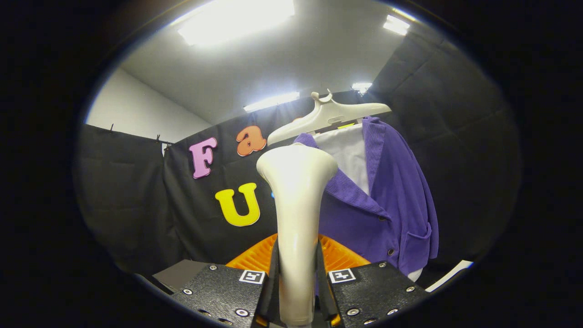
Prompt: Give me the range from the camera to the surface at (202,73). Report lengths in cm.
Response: 128.7 centimeters

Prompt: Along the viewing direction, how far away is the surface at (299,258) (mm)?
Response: 93 millimeters

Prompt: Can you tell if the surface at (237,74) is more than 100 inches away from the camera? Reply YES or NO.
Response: NO

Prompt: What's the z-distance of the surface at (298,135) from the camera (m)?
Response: 0.390 meters

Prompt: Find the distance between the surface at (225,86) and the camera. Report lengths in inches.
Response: 71.8 inches

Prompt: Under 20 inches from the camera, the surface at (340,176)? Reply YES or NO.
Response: YES

